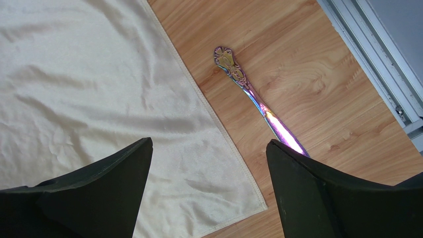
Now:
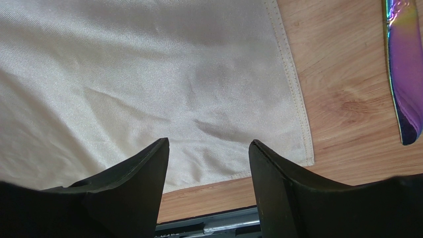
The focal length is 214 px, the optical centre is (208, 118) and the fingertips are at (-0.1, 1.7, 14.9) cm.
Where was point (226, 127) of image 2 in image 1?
[204, 183]
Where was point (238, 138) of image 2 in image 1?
[212, 190]
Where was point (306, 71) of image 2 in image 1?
[239, 142]
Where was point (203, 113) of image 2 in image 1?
[189, 174]
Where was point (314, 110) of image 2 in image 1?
[251, 166]
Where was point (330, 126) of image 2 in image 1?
[265, 176]
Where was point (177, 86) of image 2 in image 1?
[174, 157]
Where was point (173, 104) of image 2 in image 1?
[172, 169]
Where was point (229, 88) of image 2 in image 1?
[202, 156]
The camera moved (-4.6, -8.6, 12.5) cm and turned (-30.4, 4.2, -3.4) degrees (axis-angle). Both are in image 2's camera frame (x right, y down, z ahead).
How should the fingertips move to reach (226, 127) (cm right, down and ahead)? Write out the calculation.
In image 1: (204, 183)
Lens distortion: small
With the camera's turn undone = (204, 183) rotated by (30.4, -4.2, 3.4) degrees = (188, 66)
Disparity in y = 66 - 127 = -61 px
Pixels from centre = 66 - 118 = -52 px
Depth = (focal length * move down - pixels from centre * move ahead) / disparity = (214 * (-8.6) - (-52) * 12.5) / (-61) = (-1840.4 - (-650)) / (-61) = -1190.4 / (-61) = 19.5 cm
Right of the camera = (x - centre x) * depth / focal length = (226 - 208) * 19.5 / 214 = 1.6 cm
Down from the camera = (y - centre y) * depth / focal length = (127 - 118) * 19.5 / 214 = 0.8 cm
Offset = (right, down, depth) - fingertips = (1.6, 0.8, 19.5) - (-0.1, 1.7, 14.9) = (1.7, -0.9, 4.6) cm
Between the fingers? no
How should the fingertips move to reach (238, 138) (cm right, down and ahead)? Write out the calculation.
In image 1: (212, 190)
Lens distortion: small
With the camera's turn undone = (212, 190) rotated by (30.4, -4.2, 3.4) degrees = (195, 73)
Disparity in y = 73 - 138 = -65 px
Pixels from centre = 73 - 118 = -45 px
Depth = (focal length * move down - pixels from centre * move ahead) / disparity = (214 * (-8.6) - (-45) * 12.5) / (-65) = (-1840.4 - (-562.5)) / (-65) = -1277.9 / (-65) = 19.7 cm
Right of the camera = (x - centre x) * depth / focal length = (238 - 208) * 19.7 / 214 = 2.8 cm
Down from the camera = (y - centre y) * depth / focal length = (138 - 118) * 19.7 / 214 = 1.8 cm
Offset = (right, down, depth) - fingertips = (2.8, 1.8, 19.7) - (-0.1, 1.7, 14.9) = (2.9, 0.1, 4.8) cm
Between the fingers? no
